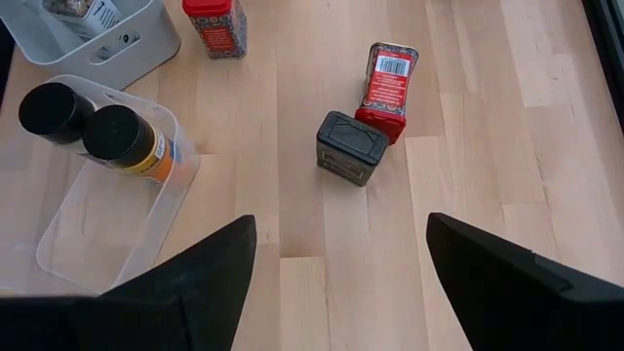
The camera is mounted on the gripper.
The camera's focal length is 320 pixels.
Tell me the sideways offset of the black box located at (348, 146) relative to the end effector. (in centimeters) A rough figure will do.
2 cm right

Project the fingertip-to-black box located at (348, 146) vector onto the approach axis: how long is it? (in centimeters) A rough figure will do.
about 16 cm

